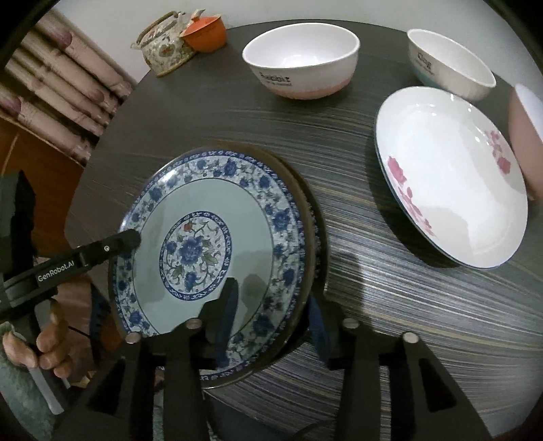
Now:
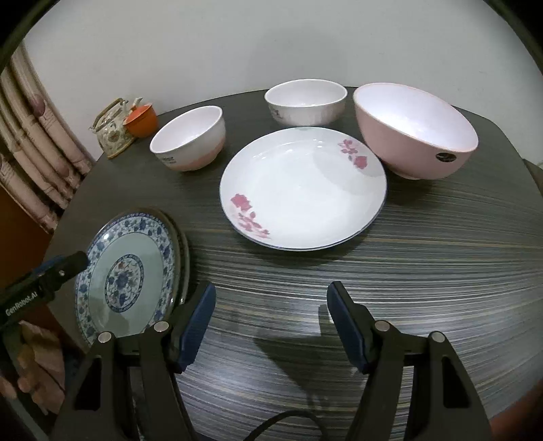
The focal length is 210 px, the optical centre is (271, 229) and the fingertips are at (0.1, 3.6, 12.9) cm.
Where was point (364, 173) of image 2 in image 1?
[505, 180]
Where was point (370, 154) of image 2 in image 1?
[513, 161]
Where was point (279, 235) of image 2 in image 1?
[439, 231]
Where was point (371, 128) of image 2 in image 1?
[527, 136]
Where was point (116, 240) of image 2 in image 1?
[181, 186]
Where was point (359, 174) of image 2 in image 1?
[501, 178]
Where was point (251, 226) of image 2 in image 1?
[413, 210]
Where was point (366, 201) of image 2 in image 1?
[508, 216]
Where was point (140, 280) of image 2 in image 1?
[224, 257]
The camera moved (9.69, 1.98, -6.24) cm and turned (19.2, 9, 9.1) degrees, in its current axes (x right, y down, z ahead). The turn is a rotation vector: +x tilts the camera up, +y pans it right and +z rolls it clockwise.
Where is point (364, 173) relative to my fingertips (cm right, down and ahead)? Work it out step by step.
Same point in image 1: (505, 180)
Lens distortion: too large to triangulate
Depth by eye ~ 20.4 cm
Right of the camera ~ 10.0 cm
Down from the camera ~ -6.0 cm
Offset = (right, down, depth) - fingertips = (10.0, -6.0, 20.4) - (0.1, 3.6, 12.9) = (9.9, -9.6, 7.5) cm
Between the fingers? no
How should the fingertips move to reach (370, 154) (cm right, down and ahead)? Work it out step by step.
Same point in image 1: (513, 161)
Lens distortion: too large to triangulate
Depth by eye ~ 20.0 cm
Right of the camera ~ 10.8 cm
Down from the camera ~ -8.2 cm
Offset = (right, down, depth) - fingertips = (10.8, -8.2, 20.0) - (0.1, 3.6, 12.9) = (10.7, -11.8, 7.1) cm
Between the fingers? no
